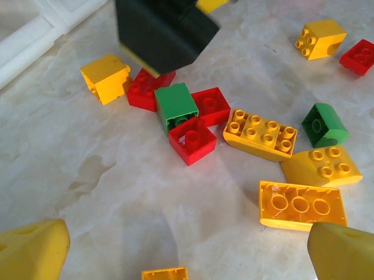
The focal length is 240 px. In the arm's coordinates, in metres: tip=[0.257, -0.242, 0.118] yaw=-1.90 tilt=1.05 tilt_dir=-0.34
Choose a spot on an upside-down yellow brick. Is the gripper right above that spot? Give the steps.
Upside-down yellow brick: at (302, 206)
Going straight down, the gripper lands at: (184, 267)
Error right in the image ≈ 0.091 m
Error up in the image ≈ 0.043 m
Image right, in the arm's axes = (cos(yaw), sin(yaw)) = (cos(-1.90), sin(-1.90)) = (-0.323, -0.946)
Image up, in the arm's axes = (-sin(yaw), cos(yaw)) = (0.946, -0.323)
Move = error right * image right + error up * image up = 0.091 * (-0.323, -0.946) + 0.043 * (0.946, -0.323) = (0.011, -0.100) m
Goal = tip + move = (0.257, -0.242) + (0.011, -0.100) = (0.268, -0.342) m
Length of the move = sqrt(0.011^2 + (-0.100)^2) = 0.101 m
Lined up (within 0.02 m)? 0.101 >= 0.02, so no
